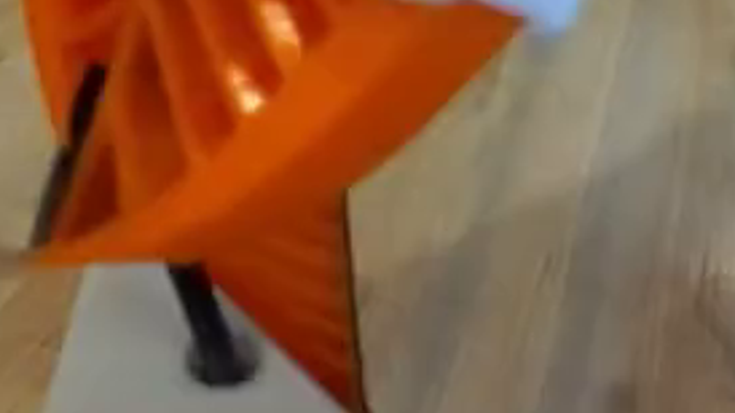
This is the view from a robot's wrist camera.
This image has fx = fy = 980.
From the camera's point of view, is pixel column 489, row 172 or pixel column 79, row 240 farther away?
Pixel column 489, row 172
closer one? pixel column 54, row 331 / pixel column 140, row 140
Pixel column 140, row 140
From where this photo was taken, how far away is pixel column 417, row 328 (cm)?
36.8 centimetres
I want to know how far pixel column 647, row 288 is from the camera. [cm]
39.6 centimetres
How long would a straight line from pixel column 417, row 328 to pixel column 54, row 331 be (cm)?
13.1 centimetres
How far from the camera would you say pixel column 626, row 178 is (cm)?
44.7 centimetres
